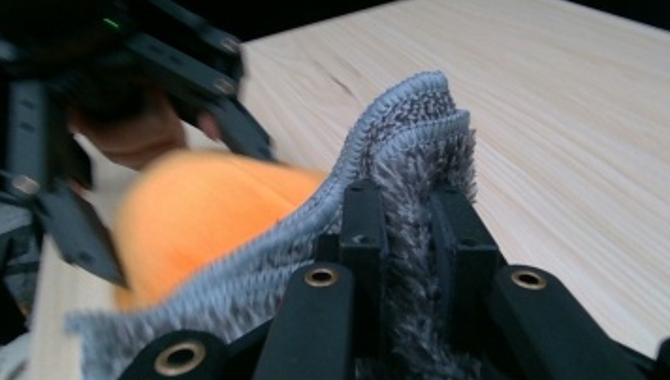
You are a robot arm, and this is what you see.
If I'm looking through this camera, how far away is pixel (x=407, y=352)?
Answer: Maybe 8.1 centimeters.
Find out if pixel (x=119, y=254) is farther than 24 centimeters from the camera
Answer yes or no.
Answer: no
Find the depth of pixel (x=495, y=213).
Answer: It's 25.4 centimeters away.
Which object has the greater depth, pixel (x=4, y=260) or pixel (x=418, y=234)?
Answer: Farther: pixel (x=4, y=260)
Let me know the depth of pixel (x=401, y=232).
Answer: Maybe 8.9 centimeters.
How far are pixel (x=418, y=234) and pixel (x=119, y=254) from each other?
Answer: 10.6 centimeters
